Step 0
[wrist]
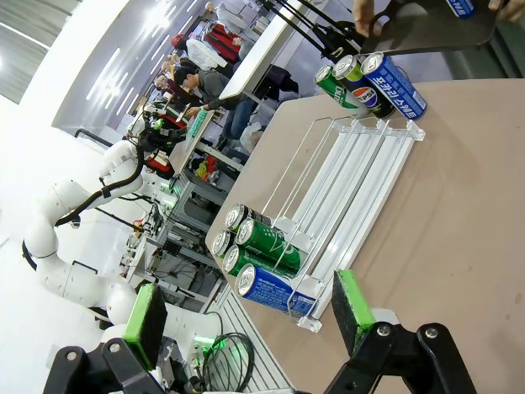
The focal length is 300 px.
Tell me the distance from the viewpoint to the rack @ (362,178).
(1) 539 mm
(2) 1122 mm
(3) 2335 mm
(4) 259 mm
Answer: 1
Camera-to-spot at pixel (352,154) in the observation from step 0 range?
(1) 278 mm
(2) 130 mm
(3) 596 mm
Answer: 3
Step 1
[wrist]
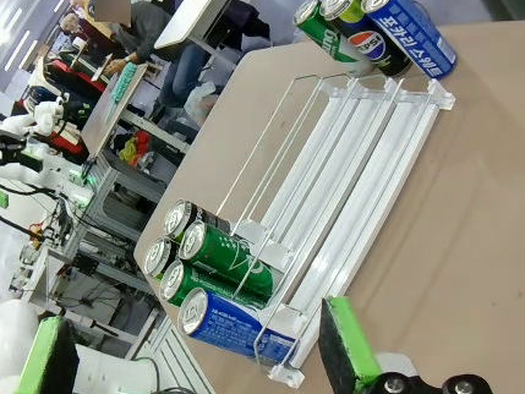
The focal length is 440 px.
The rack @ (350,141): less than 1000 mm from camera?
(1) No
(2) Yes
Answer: 2
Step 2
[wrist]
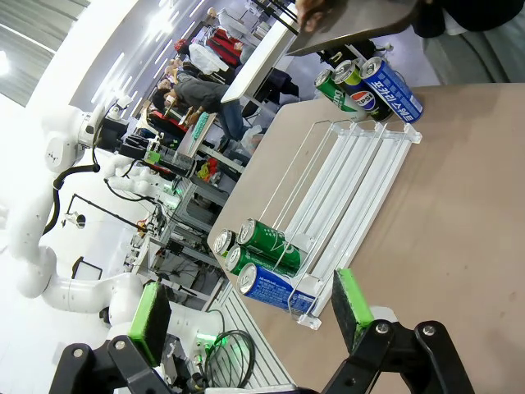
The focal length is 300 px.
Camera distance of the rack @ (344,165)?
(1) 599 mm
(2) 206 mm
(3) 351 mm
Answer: 1
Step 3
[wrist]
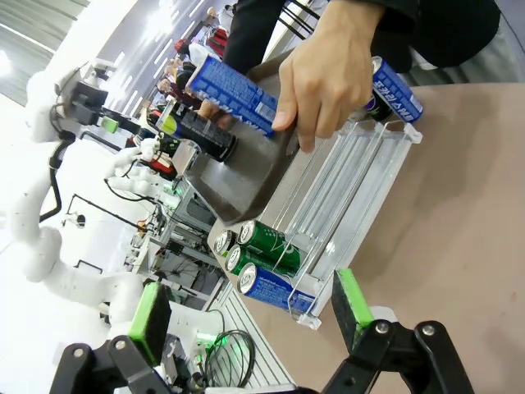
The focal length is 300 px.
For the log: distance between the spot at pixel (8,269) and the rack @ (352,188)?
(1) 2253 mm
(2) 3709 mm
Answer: 2
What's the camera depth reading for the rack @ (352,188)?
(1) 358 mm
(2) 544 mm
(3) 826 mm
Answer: 2
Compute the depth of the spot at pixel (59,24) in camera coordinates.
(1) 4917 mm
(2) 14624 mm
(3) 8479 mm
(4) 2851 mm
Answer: 4
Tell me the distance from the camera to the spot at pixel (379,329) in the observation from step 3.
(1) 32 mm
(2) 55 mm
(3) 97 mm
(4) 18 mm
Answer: 3
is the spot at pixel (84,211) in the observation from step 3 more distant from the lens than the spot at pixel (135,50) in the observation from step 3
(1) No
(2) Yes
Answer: 1
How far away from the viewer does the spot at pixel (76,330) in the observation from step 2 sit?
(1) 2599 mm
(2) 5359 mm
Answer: 1
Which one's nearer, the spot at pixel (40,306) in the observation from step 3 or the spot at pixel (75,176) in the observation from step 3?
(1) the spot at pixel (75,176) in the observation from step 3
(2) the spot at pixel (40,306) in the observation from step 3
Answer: 2
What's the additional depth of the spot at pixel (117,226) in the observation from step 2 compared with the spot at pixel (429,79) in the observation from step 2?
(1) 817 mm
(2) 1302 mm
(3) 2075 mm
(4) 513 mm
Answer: 2
